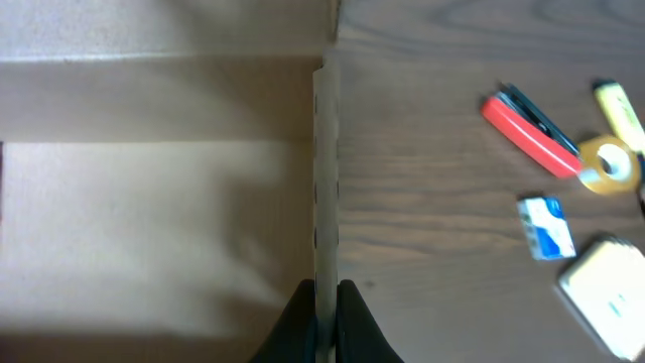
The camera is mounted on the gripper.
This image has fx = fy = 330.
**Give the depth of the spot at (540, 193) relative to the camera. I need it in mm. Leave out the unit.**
312

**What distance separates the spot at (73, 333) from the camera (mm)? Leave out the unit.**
176

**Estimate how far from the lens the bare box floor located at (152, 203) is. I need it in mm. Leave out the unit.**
179

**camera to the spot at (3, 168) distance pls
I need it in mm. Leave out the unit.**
179

